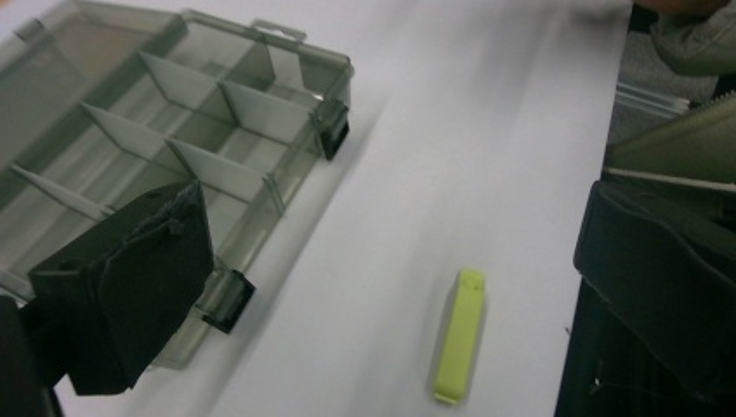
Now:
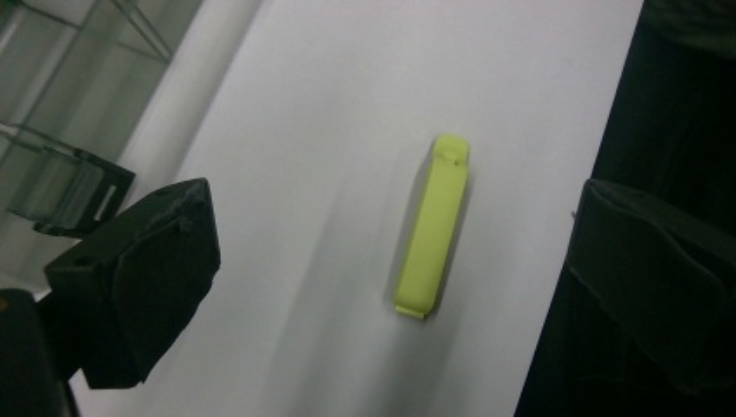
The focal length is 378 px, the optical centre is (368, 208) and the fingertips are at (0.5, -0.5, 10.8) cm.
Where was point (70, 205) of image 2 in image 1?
[222, 306]
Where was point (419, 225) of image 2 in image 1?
[450, 332]
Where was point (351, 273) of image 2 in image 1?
[400, 368]
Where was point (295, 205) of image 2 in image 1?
[360, 315]
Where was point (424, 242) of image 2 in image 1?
[455, 344]
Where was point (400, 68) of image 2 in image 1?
[434, 223]
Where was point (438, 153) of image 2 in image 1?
[462, 281]
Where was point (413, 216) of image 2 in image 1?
[446, 327]
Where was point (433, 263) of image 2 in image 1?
[463, 359]
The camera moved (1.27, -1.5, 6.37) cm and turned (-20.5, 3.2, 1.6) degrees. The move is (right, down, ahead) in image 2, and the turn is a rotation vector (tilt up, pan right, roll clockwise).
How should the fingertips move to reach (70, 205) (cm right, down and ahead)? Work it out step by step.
Same point in image 1: (222, 306)
Lens distortion: small
Without the rotation = (222, 306) rotated by (20.5, -3.2, -1.6) degrees = (203, 173)
Shift in x = 203 - 70 = 133 px
Pixels from centre = 203 - 368 = -165 px
Depth = (focal length * move right - pixels from centre * move ahead) / shift = (378 * 1.27 - (-165) * 6.37) / 133 = (480.06 - (-1051.05)) / 133 = 1531.11 / 133 = 11.5 cm
Right of the camera = (x - centre x) * depth / focal length = (70 - 368) * 11.5 / 378 = -9.1 cm
Down from the camera = (y - centre y) * depth / focal length = (205 - 208) * 11.5 / 378 = -0.1 cm
From the fingertips = (right, down, depth) - fingertips = (-9.1, -0.1, 11.5) - (0.5, -0.5, 10.8) = (-9.6, 0.4, 0.7) cm
If I closed now, would that point be between the fingertips? no
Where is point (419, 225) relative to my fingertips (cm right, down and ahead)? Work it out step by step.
Same point in image 1: (450, 332)
Lens distortion: small
Without the rotation = (450, 332) rotated by (20.5, -3.2, -1.6) degrees = (426, 190)
Shift in y = 190 - 225 = -35 px
Pixels from centre = 190 - 208 = -18 px
Depth = (focal length * move down - pixels from centre * move ahead) / shift = (378 * (-1.5) - (-18) * 6.37) / (-35) = (-567 - (-114.66)) / (-35) = -452.34 / (-35) = 12.9 cm
Right of the camera = (x - centre x) * depth / focal length = (419 - 368) * 12.9 / 378 = 1.7 cm
Down from the camera = (y - centre y) * depth / focal length = (225 - 208) * 12.9 / 378 = 0.6 cm
From the fingertips = (right, down, depth) - fingertips = (1.7, 0.6, 12.9) - (0.5, -0.5, 10.8) = (1.2, 1.1, 2.1) cm
If I closed now, would that point be between the fingertips? no
